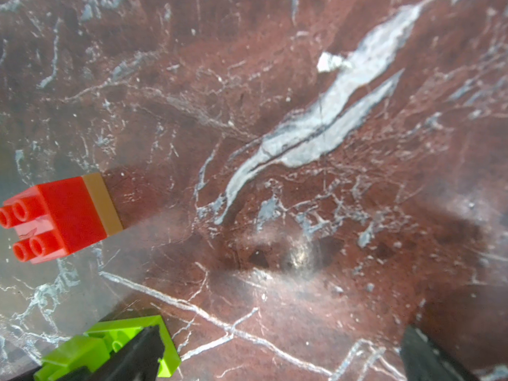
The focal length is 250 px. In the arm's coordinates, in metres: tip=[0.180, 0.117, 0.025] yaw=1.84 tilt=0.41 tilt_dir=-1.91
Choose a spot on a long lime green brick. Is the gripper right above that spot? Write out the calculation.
Long lime green brick: pixel (87, 350)
Spot straight below the gripper: (295, 306)
Error right in the picture ≈ -0.117 m
Error up in the picture ≈ -0.043 m
Picture right, in the arm's axes = (cos(yaw), sin(yaw)) = (cos(1.84), sin(1.84)) = (-0.266, 0.964)
Picture up, in the arm's axes = (-sin(yaw), cos(yaw)) = (-0.964, -0.266)
Move = error right * picture right + error up * picture up = -0.117 * (-0.266, 0.964) + (-0.043) * (-0.964, -0.266) = (0.073, -0.101) m
New position = tip + move = (0.180, 0.117) + (0.073, -0.101) = (0.253, 0.016) m
Length of the move = sqrt(0.073^2 + (-0.101)^2) = 0.125 m
Lined up (within 0.02 m)? 0.125 >= 0.02, so no
